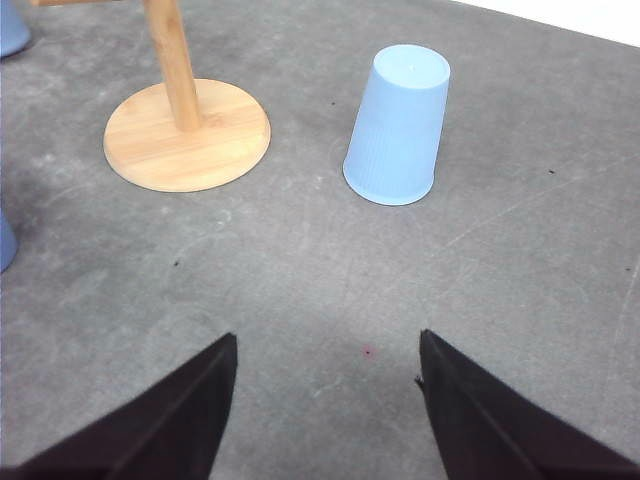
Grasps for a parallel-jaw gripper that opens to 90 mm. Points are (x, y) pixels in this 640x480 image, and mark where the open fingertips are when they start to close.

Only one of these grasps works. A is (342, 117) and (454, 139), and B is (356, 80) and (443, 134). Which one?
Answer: B

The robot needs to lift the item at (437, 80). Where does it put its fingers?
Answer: [[349, 97], [457, 117]]

